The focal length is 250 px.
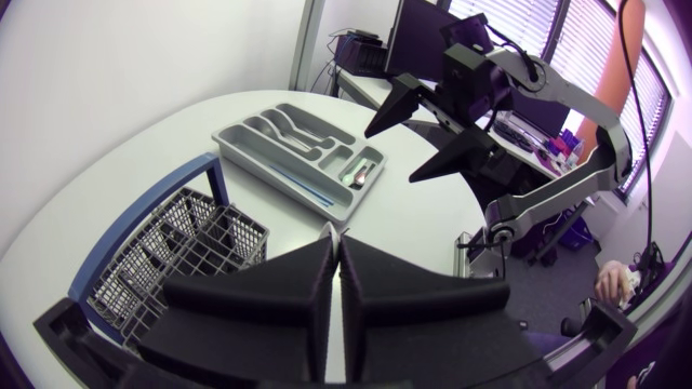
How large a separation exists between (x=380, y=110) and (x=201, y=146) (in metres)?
0.490

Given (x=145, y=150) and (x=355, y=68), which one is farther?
(x=355, y=68)

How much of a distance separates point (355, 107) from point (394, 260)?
91.9 centimetres

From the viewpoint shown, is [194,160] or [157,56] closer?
[194,160]

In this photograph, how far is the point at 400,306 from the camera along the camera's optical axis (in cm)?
3.7

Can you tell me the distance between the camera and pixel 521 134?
54.62 inches

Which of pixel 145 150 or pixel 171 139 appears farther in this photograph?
pixel 171 139

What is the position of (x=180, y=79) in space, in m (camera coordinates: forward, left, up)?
(0.629, 0.501, 0.312)

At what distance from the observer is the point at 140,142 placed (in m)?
0.509

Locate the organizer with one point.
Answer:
[243, 146]

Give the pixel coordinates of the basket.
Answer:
(163, 259)

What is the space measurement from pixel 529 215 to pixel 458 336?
0.424m

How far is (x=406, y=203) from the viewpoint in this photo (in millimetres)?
562

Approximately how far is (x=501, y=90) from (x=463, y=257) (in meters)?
0.325

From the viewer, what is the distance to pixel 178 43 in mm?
553

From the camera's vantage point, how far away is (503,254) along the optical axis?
0.350 m

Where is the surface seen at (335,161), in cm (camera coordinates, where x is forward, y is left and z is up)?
(60.8, 0.0, 3.7)

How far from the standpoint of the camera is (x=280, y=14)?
938mm

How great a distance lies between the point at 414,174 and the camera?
0.225 meters
